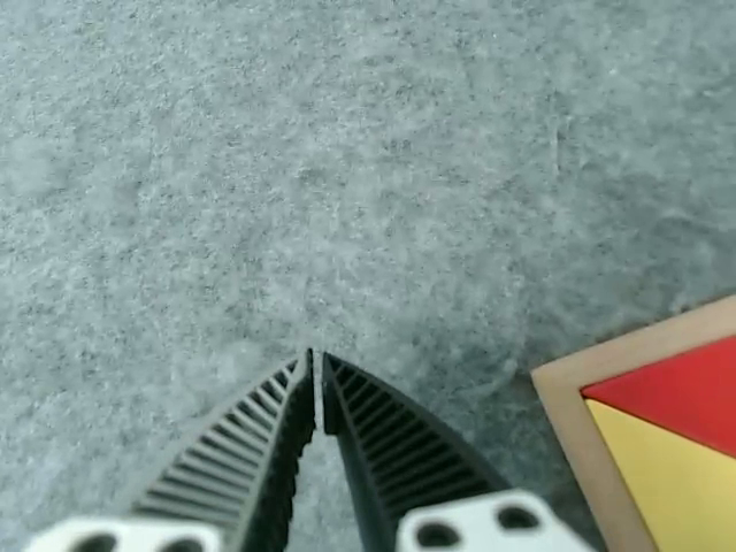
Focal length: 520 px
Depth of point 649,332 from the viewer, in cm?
~13.5 centimetres
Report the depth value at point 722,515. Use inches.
~4.7 inches
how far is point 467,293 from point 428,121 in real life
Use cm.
~6.6 centimetres
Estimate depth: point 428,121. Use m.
~0.184 metres
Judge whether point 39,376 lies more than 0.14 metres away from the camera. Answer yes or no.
Yes
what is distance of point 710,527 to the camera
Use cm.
~11.9 centimetres
